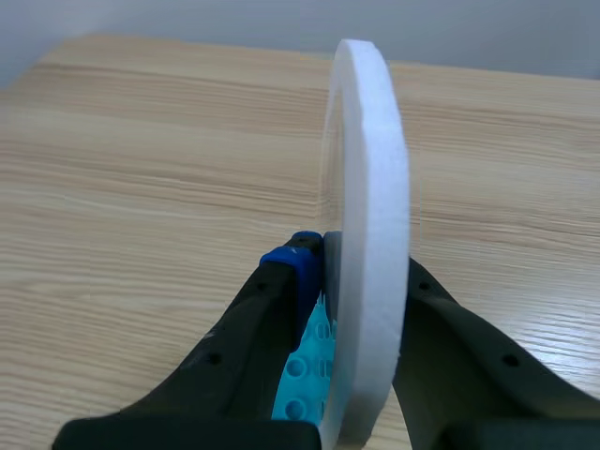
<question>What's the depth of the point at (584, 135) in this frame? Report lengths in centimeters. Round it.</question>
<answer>Roughly 31 cm.</answer>
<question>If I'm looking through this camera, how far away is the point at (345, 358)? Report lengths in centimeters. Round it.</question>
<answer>Depth: 7 cm.</answer>
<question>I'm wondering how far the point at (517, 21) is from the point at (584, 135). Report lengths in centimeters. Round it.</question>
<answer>My estimate is 15 cm.</answer>
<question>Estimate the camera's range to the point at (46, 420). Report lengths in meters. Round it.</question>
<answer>Somewhere near 0.17 m.</answer>
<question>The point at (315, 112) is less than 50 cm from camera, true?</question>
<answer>yes</answer>
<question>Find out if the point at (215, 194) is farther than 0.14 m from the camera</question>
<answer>yes</answer>
